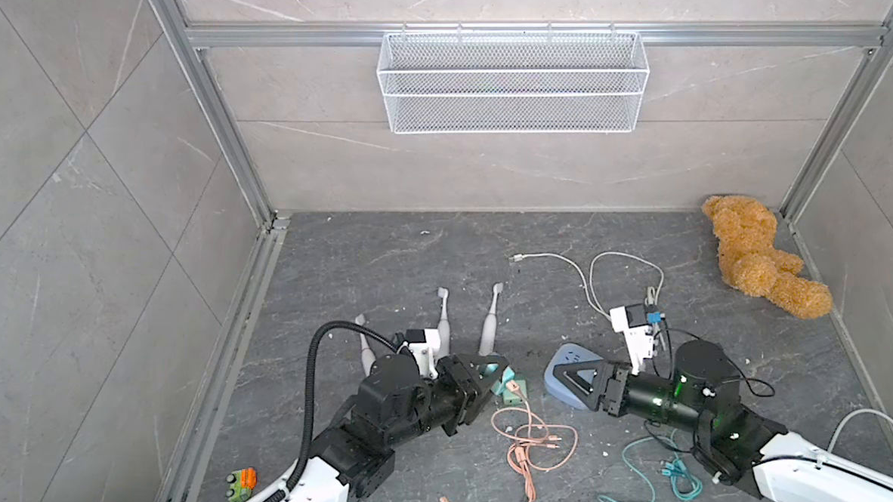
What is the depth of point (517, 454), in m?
0.88
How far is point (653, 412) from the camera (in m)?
0.69
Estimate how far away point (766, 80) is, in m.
1.02
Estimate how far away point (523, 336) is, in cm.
103.2
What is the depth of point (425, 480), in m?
0.86
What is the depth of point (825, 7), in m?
0.92
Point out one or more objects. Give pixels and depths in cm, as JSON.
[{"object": "white wire mesh basket", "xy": [423, 67], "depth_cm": 93.9}, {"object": "brown teddy bear", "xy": [746, 230], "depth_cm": 108.5}]
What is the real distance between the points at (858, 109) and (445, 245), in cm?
84.3
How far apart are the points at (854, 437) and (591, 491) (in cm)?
45.0
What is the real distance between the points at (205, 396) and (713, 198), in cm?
108.1
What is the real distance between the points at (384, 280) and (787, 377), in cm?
78.2
